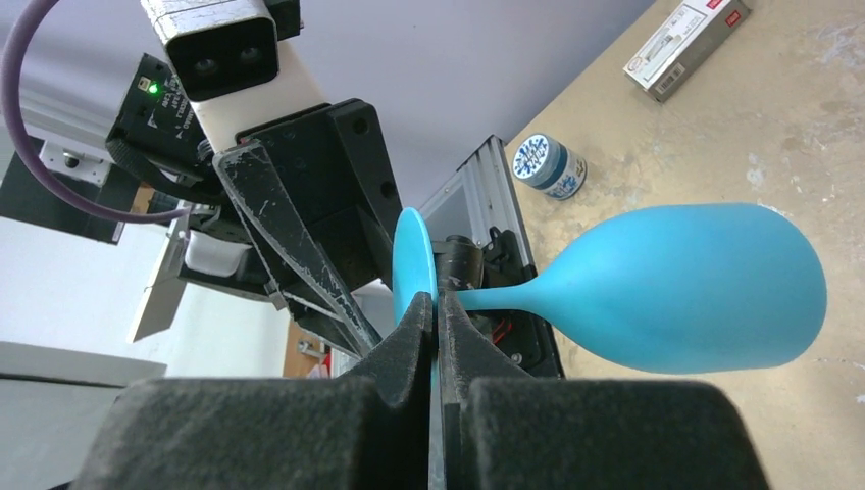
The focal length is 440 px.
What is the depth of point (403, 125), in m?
0.708
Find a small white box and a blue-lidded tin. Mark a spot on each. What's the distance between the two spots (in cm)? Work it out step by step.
Small white box: pixel (701, 22), depth ≈ 44.5 cm
Blue-lidded tin: pixel (551, 168), depth ≈ 53.1 cm
Difference in the image plane ≈ 18.7 cm
Depth difference = 53.1 - 44.5 = 8.6 cm
Straight-line distance = √(difference in the image plane² + depth difference²) = √(18.7² + 8.6²) = 20.6 cm
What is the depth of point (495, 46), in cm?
61.2
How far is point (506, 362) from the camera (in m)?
0.086
